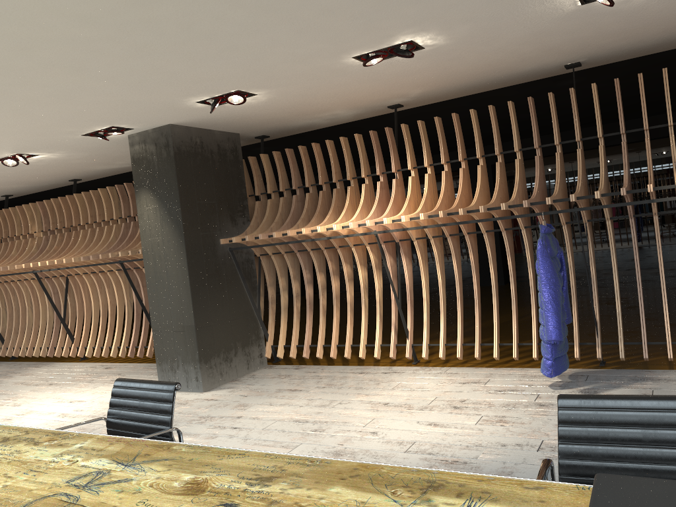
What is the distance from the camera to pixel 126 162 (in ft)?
26.4

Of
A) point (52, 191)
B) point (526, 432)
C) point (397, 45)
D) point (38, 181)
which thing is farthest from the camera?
point (52, 191)

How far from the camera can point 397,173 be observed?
6252 mm

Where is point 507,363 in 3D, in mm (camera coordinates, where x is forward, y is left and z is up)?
(5800, -1685, -1189)

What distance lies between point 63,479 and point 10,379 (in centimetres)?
707

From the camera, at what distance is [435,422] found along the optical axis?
4309 millimetres

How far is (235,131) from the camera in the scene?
676 centimetres

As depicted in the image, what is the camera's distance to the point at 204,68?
169 inches

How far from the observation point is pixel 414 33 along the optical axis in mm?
4063

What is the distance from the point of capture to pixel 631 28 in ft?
14.9

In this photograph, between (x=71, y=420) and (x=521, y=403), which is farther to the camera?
(x=71, y=420)

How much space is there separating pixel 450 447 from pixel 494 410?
0.76 m

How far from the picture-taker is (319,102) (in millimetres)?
5823

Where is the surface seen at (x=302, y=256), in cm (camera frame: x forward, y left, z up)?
(683, 41, -15)

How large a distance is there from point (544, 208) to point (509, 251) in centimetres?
53

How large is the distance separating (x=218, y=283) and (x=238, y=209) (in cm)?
94

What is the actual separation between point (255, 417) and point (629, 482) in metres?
4.03

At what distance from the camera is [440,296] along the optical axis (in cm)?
604

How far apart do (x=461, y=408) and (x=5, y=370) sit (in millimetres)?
7414

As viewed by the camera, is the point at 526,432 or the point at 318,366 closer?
the point at 526,432

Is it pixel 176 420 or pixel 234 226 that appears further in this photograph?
pixel 234 226

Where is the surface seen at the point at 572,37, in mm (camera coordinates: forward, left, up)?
(4595, -1837, 1618)

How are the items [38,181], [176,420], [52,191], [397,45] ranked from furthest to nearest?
1. [52,191]
2. [38,181]
3. [176,420]
4. [397,45]
